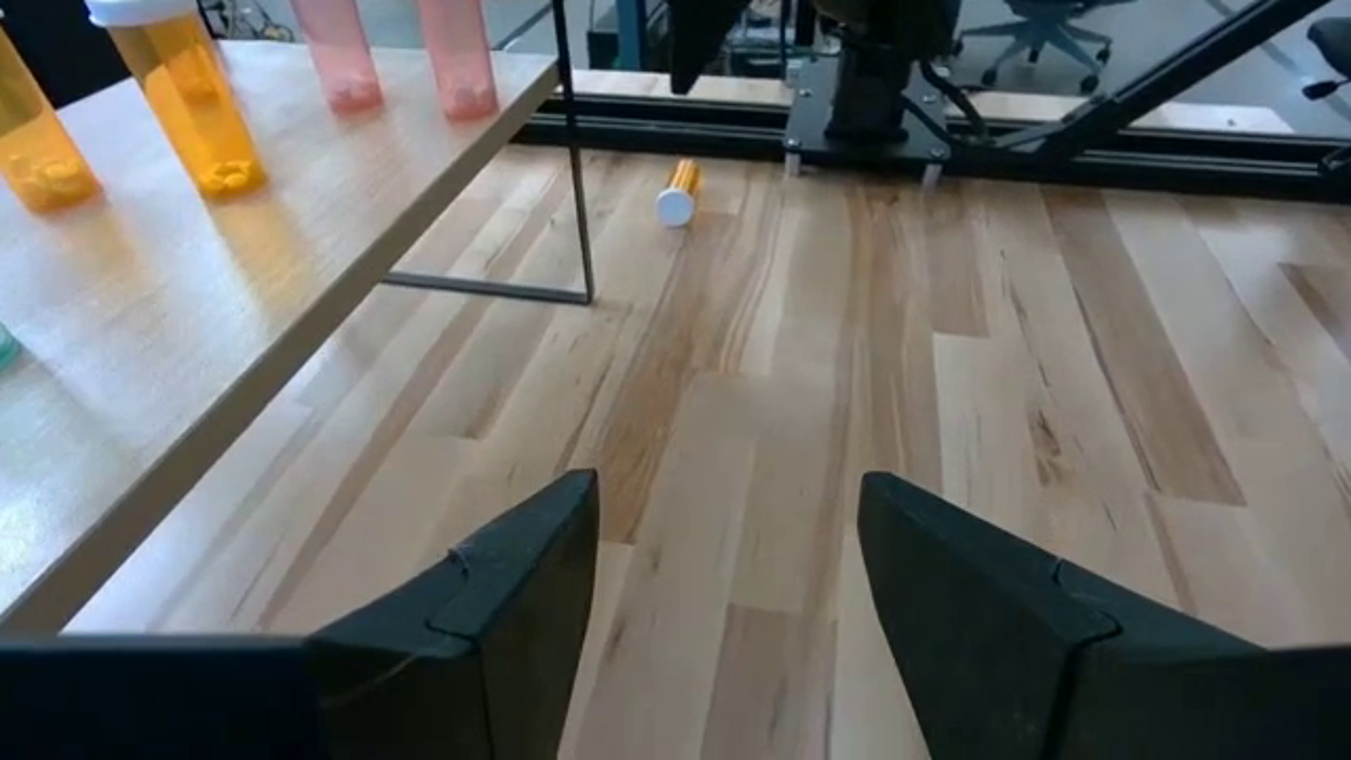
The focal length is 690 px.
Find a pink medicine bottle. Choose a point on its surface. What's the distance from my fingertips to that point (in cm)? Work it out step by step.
Where the fingertips would meet: pixel (743, 505), depth ≈ 11.0 cm
Pink medicine bottle: pixel (349, 43), depth ≈ 27.4 cm
Ahead = object depth − fingertip depth = 27.4 − 11.0 = 16.4 cm
Right of the fingertips ≈ -14.4 cm
Down from the fingertips ≈ -15.7 cm
Total distance = √(ahead² + right² + down²) = √(16.4² + (-14.4)² + (-15.7)²) = 26.9 cm
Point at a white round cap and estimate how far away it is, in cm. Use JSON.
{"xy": [672, 199], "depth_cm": 47.9}
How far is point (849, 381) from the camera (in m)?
0.368
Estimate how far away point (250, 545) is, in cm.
30.2
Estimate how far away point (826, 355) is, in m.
0.384
